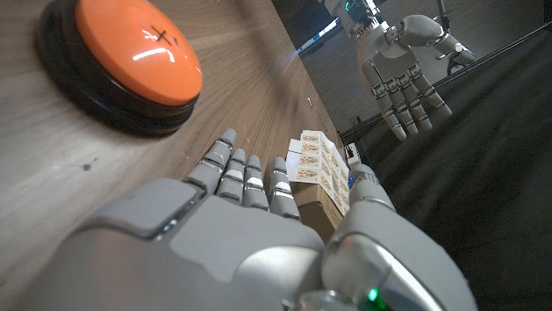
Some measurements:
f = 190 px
- Please report the distance between the lens and the stamp sheet at (319, 164). Use mm. Digits only.
= 212
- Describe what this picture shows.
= A gray robotic hand reaches over a wooden table holding a big orange push button and some white sheets with small colorful prints on a brown block or box, with another robotic hand in the background.
- delta depth the point at (307, 68) vs the button at (127, 59) (mm)? Digits only.
= 1753
- Q: distance between the point at (412, 155) and the button at (127, 59) (mm)? Digits only.
= 850
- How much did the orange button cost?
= Can't tell from the photo.
- I'm trying to tell which is farther from the camera, the point at (189, 98) or the point at (118, 31).
= point at (189, 98)
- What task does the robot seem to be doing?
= It seems to be handling sheets of printed stickers or stamps on a table.
